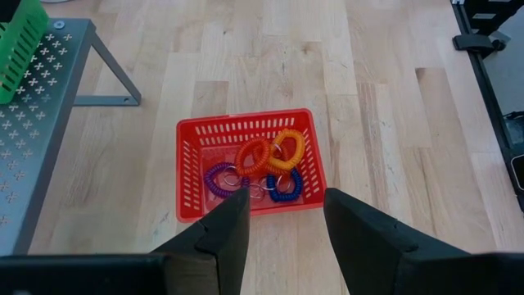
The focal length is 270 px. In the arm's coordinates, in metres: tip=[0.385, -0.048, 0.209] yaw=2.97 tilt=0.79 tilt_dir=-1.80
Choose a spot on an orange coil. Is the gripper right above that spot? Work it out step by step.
Orange coil: at (259, 142)
Where the gripper would land: (264, 245)
Offset right in the image ≈ -0.008 m
Offset up in the image ≈ 0.119 m
Image right, in the arm's axes = (cos(yaw), sin(yaw)) = (cos(2.97), sin(2.97)) = (-0.985, 0.171)
Image up, in the arm's axes = (-sin(yaw), cos(yaw)) = (-0.171, -0.985)
Move = offset right · image right + offset up · image up = -0.008 · (-0.985, 0.171) + 0.119 · (-0.171, -0.985) = (-0.012, -0.119) m
New position = tip + move = (0.385, -0.048) + (-0.012, -0.119) = (0.373, -0.167) m
Distance to move = √((-0.012)² + (-0.119)²) = 0.120 m
Lined up (within 0.02 m)? 0.120 ≥ 0.02, so no
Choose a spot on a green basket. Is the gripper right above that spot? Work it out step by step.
Green basket: at (22, 31)
Where the gripper would land: (264, 245)
Offset right in the image ≈ -0.197 m
Offset up in the image ≈ 0.143 m
Image right, in the arm's axes = (cos(yaw), sin(yaw)) = (cos(2.97), sin(2.97)) = (-0.985, 0.171)
Image up, in the arm's axes = (-sin(yaw), cos(yaw)) = (-0.171, -0.985)
Move = offset right · image right + offset up · image up = -0.197 · (-0.985, 0.171) + 0.143 · (-0.171, -0.985) = (0.170, -0.175) m
New position = tip + move = (0.385, -0.048) + (0.170, -0.175) = (0.555, -0.223) m
Distance to move = √(0.170² + (-0.175)²) = 0.244 m
Lined up (within 0.02 m)? 0.244 ≥ 0.02, so no
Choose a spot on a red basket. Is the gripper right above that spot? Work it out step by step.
Red basket: at (211, 136)
Where the gripper would land: (264, 245)
Offset right in the image ≈ -0.066 m
Offset up in the image ≈ 0.124 m
Image right, in the arm's axes = (cos(yaw), sin(yaw)) = (cos(2.97), sin(2.97)) = (-0.985, 0.171)
Image up, in the arm's axes = (-sin(yaw), cos(yaw)) = (-0.171, -0.985)
Move = offset right · image right + offset up · image up = -0.066 · (-0.985, 0.171) + 0.124 · (-0.171, -0.985) = (0.044, -0.133) m
New position = tip + move = (0.385, -0.048) + (0.044, -0.133) = (0.429, -0.181) m
Distance to move = √(0.044² + (-0.133)²) = 0.140 m
Lined up (within 0.02 m)? 0.140 ≥ 0.02, so no
